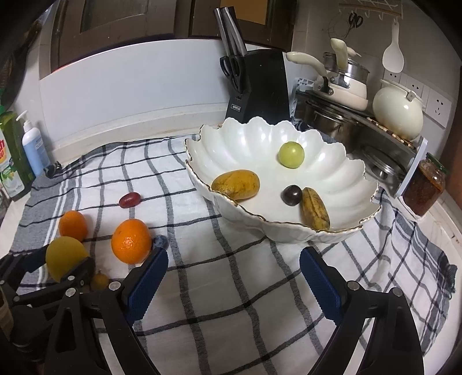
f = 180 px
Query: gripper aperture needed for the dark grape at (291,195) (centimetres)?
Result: 2.9 cm
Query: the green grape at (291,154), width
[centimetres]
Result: 4.9 cm
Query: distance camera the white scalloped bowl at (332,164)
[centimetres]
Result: 29.7 cm
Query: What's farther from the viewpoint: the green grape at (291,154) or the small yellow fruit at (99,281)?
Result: the green grape
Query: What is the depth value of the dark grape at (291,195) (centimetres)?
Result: 23.3 cm
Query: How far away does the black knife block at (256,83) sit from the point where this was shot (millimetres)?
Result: 329 mm
